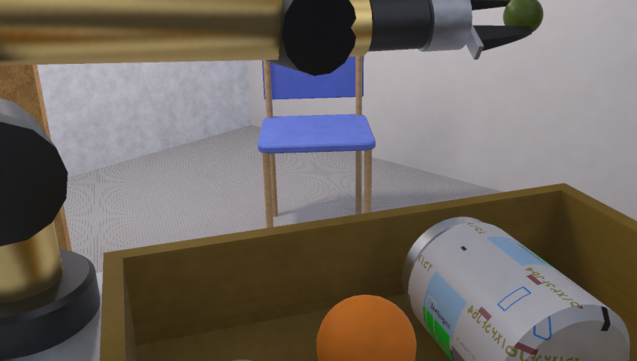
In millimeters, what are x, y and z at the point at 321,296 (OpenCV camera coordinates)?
(2, 91, 481)

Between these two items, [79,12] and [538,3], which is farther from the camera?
[538,3]

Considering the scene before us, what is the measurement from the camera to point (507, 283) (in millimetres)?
356

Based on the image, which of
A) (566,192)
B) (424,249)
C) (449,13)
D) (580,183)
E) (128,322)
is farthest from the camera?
(580,183)

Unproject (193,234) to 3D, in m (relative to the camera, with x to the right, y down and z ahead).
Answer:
(-0.535, 0.230, 2.630)

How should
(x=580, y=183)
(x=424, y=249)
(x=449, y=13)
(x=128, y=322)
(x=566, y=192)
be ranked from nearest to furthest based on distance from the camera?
(x=128, y=322) → (x=424, y=249) → (x=566, y=192) → (x=449, y=13) → (x=580, y=183)

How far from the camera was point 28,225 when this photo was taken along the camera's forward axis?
423 mm

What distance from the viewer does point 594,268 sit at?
490 millimetres

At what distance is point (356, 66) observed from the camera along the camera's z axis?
2.546 m

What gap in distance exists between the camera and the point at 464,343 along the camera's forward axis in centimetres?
35.9

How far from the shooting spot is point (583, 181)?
2.702m

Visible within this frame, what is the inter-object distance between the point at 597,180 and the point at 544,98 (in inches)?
16.53

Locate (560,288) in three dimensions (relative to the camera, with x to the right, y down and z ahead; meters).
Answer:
(0.135, 0.060, 0.344)

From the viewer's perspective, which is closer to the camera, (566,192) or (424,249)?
(424,249)

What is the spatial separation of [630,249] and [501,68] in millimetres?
2509

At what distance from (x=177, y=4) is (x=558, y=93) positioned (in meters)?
2.467

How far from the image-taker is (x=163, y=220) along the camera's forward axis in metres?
2.766

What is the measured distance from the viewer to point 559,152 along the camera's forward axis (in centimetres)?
274.0

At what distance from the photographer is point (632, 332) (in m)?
0.450

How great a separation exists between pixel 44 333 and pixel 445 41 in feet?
1.524

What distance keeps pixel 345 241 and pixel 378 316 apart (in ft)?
0.352

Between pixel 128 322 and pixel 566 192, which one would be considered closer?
pixel 128 322

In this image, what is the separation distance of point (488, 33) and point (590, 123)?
86.36 inches
